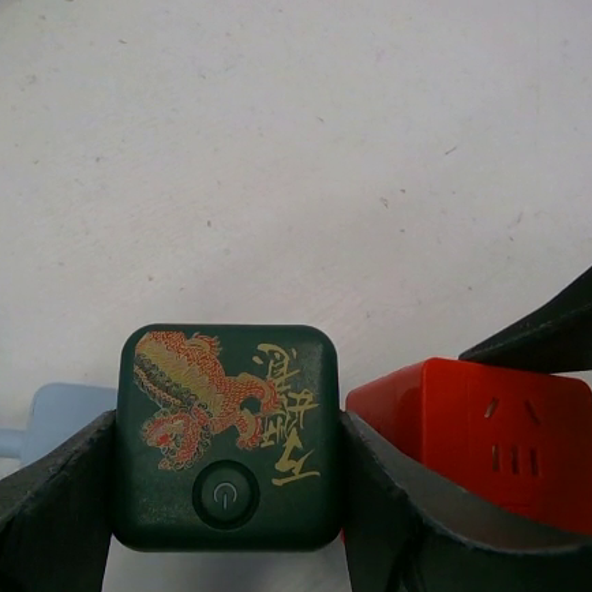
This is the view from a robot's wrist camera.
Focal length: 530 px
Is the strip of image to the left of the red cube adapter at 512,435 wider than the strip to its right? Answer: Yes
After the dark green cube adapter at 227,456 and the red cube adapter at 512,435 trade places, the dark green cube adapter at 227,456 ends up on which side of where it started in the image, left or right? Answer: Right
